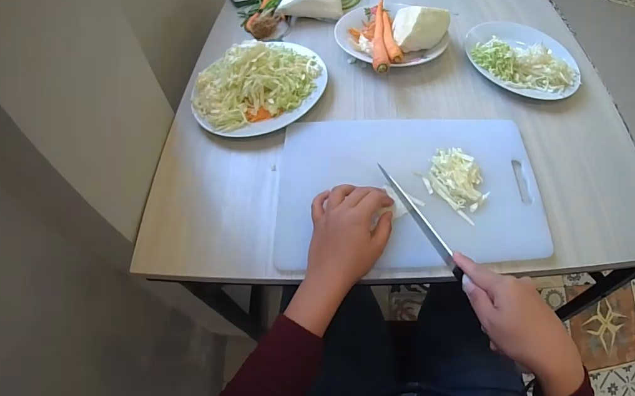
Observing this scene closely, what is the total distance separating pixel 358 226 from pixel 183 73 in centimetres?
49.2

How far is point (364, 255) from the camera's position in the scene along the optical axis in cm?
41.3

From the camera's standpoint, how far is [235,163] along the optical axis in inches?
21.75

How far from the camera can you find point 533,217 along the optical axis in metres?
0.442

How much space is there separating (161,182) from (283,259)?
0.770ft

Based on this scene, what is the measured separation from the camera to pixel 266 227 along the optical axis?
48.7 cm

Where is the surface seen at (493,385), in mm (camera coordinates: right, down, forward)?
(245, 268, 456)

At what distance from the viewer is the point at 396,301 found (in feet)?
3.706

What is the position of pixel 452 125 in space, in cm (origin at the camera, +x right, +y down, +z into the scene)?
(20.0, -10.8, 54.0)

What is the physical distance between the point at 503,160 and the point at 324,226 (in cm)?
27.2

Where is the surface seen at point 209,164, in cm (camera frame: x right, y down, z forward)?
(-16.1, -4.9, 55.5)

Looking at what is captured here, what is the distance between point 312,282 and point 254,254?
10.2 cm

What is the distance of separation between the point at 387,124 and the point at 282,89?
16.7 centimetres

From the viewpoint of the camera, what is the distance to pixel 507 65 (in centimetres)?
55.8

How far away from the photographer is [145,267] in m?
0.475

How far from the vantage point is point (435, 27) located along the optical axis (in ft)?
1.892

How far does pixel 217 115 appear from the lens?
1.847 feet
